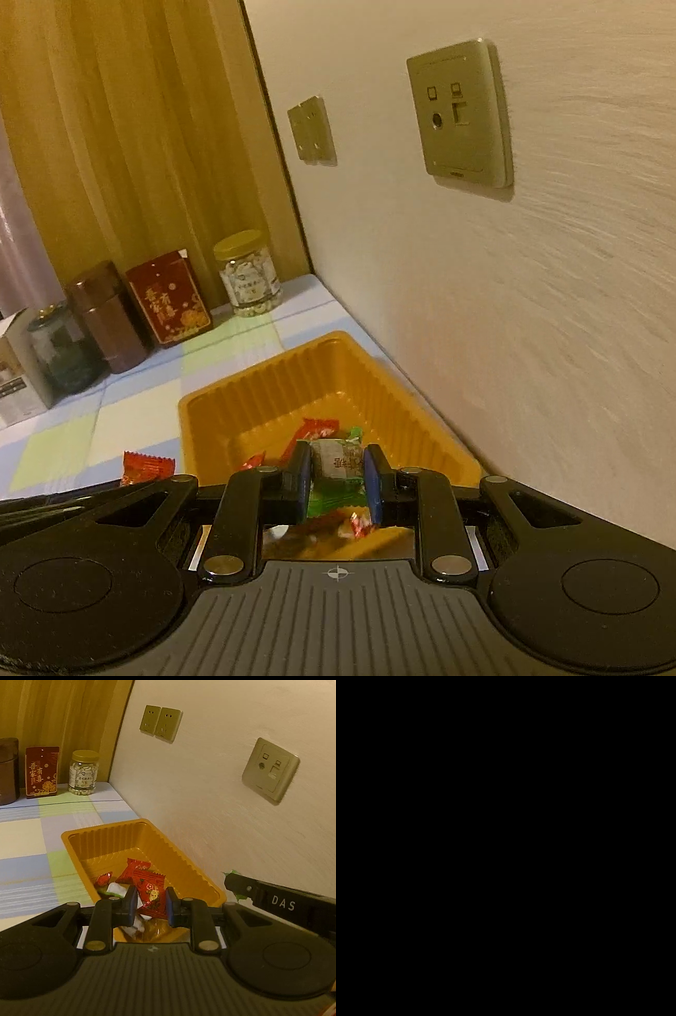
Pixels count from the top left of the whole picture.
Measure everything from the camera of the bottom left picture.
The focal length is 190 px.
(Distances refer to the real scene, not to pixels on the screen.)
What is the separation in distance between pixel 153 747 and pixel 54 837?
35.6 centimetres

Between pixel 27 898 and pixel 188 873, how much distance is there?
1.032 feet

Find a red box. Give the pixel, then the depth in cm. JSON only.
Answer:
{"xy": [42, 772], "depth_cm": 45.7}

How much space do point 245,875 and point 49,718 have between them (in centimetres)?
69.8

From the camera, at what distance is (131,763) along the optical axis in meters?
0.590

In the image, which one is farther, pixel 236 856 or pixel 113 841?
pixel 113 841

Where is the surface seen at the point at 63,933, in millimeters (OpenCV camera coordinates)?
(-40, 34, 63)

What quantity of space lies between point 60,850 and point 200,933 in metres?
0.401

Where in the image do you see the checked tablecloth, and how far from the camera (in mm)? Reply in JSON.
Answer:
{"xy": [15, 848], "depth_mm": 336}

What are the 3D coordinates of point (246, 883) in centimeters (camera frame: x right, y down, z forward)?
(7.6, 3.5, 17.7)

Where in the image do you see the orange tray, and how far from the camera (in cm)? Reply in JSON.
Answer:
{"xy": [105, 832], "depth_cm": 39.7}

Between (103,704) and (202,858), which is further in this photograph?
(103,704)

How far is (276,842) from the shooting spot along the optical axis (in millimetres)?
294

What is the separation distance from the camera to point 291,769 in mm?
243

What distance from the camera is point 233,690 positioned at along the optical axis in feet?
0.892

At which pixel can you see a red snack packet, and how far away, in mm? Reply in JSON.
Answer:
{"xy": [151, 893], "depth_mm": 152}

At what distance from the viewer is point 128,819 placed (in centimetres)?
56.5

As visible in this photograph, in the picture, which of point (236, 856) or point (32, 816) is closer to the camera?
point (236, 856)

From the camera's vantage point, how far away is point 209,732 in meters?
0.347

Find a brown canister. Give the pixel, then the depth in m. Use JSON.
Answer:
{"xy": [2, 770], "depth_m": 0.363}

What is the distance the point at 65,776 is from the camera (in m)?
0.598

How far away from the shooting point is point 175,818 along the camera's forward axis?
474mm
